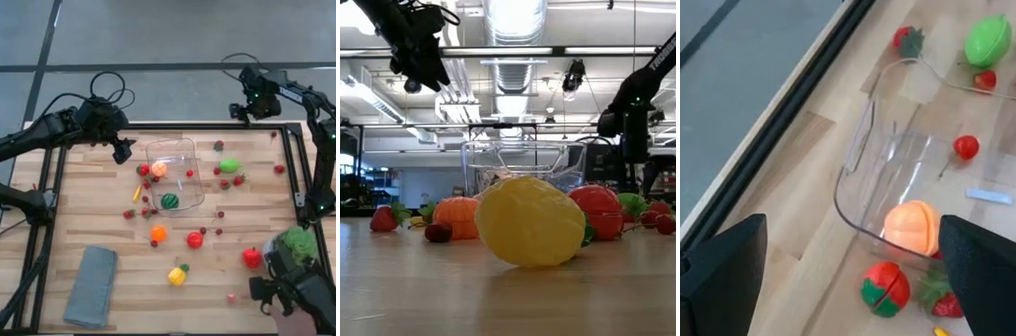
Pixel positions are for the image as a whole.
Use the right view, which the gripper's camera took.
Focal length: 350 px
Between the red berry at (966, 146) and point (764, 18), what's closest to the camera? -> The red berry at (966, 146)
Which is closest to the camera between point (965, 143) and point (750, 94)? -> Point (965, 143)
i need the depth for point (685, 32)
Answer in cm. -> About 174.0 cm
